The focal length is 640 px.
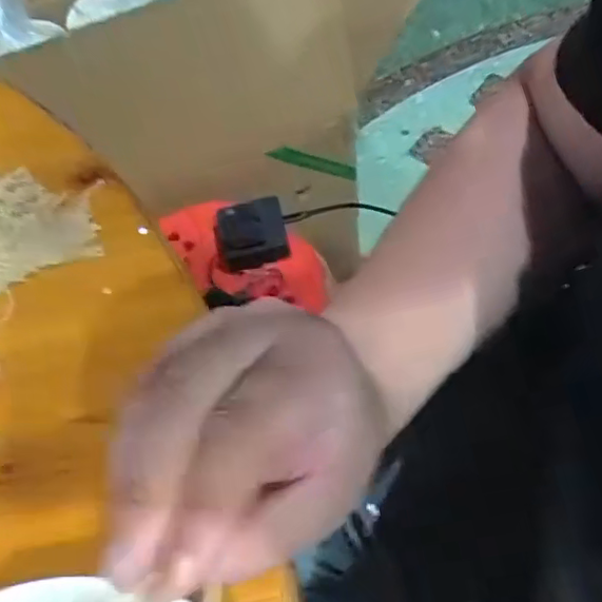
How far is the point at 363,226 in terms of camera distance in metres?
1.010

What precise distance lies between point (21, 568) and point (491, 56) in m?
1.529

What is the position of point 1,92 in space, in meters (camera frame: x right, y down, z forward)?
(-0.243, -0.170, 0.517)

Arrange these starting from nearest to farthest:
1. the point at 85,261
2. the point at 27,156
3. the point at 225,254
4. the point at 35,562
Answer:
the point at 35,562, the point at 85,261, the point at 27,156, the point at 225,254

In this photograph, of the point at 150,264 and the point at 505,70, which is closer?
the point at 150,264

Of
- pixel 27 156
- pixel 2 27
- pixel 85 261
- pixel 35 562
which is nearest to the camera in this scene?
pixel 35 562

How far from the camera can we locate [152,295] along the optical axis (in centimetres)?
42.2

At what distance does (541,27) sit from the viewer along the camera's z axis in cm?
163.7

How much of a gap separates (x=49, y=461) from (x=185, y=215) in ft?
1.454

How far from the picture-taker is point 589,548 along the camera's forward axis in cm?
29.2

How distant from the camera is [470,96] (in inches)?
57.94

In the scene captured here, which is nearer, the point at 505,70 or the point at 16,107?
the point at 16,107

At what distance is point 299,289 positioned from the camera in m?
0.735

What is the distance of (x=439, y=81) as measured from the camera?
4.959 feet

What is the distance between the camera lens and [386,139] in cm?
140.3

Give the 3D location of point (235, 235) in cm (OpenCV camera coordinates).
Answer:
(-7.4, -7.4, 72.0)

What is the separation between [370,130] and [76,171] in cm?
104.0

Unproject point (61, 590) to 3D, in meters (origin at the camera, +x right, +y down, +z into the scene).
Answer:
(-0.079, 0.096, 0.211)

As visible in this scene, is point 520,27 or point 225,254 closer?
point 225,254

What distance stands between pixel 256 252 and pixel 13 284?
0.332 m

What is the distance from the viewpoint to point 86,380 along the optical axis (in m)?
0.403

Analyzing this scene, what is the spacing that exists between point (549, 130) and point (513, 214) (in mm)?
51

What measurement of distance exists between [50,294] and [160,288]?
75 mm
